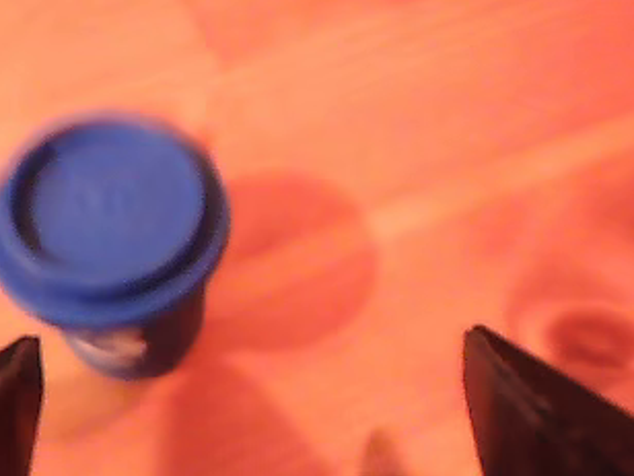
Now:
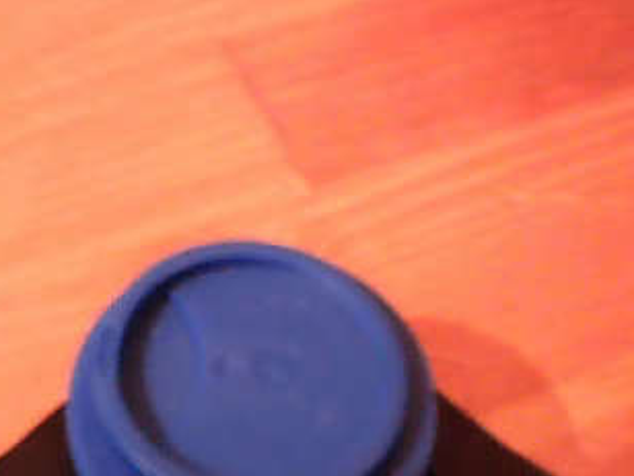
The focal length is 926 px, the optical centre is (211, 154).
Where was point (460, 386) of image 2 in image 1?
[321, 203]
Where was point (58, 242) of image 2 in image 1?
[23, 107]
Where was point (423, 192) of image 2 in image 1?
[309, 63]
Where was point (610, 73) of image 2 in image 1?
out of view
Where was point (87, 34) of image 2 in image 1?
out of view
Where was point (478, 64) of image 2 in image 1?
out of view
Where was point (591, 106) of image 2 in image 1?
out of view
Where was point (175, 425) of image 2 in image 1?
moved
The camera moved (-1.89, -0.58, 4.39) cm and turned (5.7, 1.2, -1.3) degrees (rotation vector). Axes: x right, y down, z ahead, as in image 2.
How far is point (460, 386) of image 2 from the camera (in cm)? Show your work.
Same point in image 1: (321, 203)
Lens distortion: small
Without the rotation = (321, 203) rotated by (-5.7, -1.2, 1.3) degrees = (300, 298)
Disparity in x = 300 - 460 = -160 px
Pixels from centre = 300 - 211 = 89 px
Depth = (focal length * move right - pixels from centre * move ahead) / disparity = (926 * (-1.89) - 89 * 4.39) / (-160) = (-1750.14 - 390.71) / (-160) = -2140.85 / (-160) = 13.4 cm
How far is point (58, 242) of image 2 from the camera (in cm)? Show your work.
Same point in image 1: (23, 107)
Lens distortion: small
Without the rotation = (23, 107) rotated by (-5.7, -1.2, 1.3) degrees = (3, 195)
Disparity in x = 3 - 58 = -55 px
Pixels from centre = 3 - 211 = -208 px
Depth = (focal length * move right - pixels from centre * move ahead) / disparity = (926 * (-1.89) - (-208) * 4.39) / (-55) = (-1750.14 - (-913.12)) / (-55) = -837.02 / (-55) = 15.2 cm
